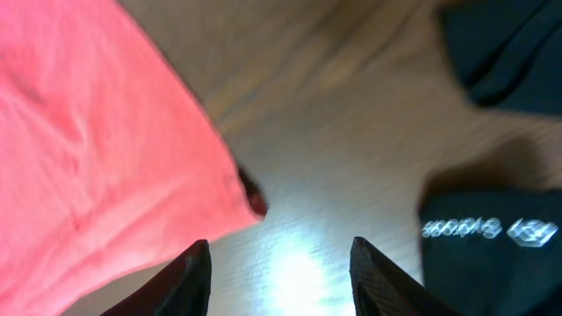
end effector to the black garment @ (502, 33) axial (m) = 0.122
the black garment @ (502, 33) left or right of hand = right
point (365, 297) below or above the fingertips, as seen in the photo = below
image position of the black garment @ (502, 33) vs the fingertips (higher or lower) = higher
